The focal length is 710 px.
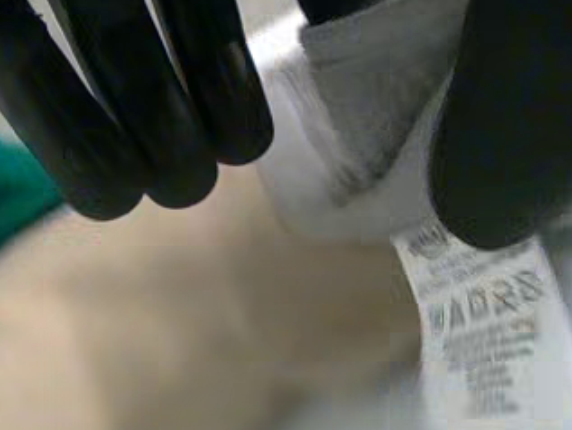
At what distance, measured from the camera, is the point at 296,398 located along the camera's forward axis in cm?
18.2

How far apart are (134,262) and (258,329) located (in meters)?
0.047

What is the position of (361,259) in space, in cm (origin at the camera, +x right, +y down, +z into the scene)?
(2.0, 1.2, 18.8)

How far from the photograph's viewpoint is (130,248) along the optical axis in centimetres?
21.2

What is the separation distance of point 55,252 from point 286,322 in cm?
8.9

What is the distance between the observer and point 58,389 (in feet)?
0.635

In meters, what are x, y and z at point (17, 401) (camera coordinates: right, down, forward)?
(-0.075, 0.052, 0.195)

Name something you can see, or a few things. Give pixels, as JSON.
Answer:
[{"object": "towel", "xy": [383, 109]}, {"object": "white label", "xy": [482, 335]}]

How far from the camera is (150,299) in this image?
0.656 ft

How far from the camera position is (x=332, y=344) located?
179 mm

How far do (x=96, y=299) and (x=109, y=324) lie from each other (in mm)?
11

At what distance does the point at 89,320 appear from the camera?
0.205m

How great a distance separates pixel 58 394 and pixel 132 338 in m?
0.025

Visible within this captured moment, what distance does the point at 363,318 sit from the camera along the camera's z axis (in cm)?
18.1

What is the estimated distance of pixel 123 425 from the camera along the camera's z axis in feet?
0.598
